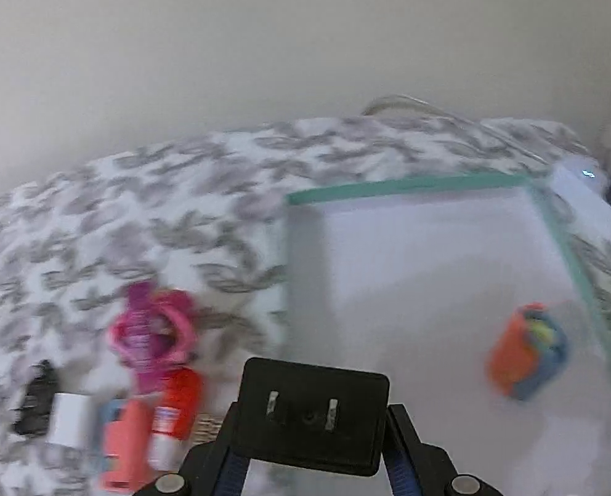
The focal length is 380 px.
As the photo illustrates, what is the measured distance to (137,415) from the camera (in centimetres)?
22.8

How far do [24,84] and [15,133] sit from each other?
102 millimetres

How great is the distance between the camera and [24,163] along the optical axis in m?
0.536

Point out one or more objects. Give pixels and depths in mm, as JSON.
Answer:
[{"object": "black plug adapter", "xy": [312, 415], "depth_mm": 85}, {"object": "coral-and-blue case", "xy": [124, 445], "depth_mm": 213}, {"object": "orange-capped tube", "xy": [177, 415], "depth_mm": 227}, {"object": "white charger", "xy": [69, 418], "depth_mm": 224}]

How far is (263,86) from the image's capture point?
18.56 inches

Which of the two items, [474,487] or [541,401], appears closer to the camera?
[474,487]

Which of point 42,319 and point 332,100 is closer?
point 42,319

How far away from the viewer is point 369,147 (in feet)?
1.354

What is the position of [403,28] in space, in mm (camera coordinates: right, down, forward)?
(115, -276, 402)

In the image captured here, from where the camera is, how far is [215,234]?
354 mm

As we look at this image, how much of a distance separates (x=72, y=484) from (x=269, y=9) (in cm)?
52.2

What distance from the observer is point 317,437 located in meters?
0.082

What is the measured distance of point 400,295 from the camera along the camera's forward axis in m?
0.281

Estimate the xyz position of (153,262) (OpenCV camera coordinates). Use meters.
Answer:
(-0.146, 0.010, 0.347)

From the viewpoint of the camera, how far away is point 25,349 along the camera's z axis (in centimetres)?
30.4

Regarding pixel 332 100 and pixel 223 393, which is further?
pixel 332 100

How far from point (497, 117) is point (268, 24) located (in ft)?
1.081

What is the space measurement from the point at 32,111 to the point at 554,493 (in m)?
0.776
